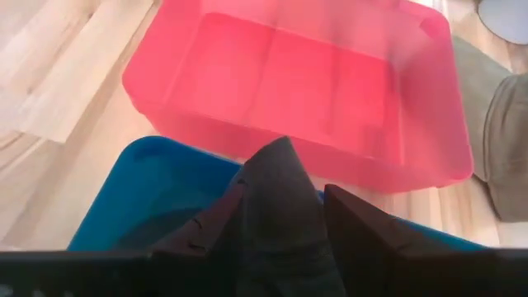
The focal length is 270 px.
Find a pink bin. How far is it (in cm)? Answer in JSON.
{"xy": [327, 73], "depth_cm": 29.6}
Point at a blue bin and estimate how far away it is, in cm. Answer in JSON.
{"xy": [167, 177], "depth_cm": 20.2}
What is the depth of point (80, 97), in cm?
23.6
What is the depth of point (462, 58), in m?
0.285
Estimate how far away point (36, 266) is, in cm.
3.4
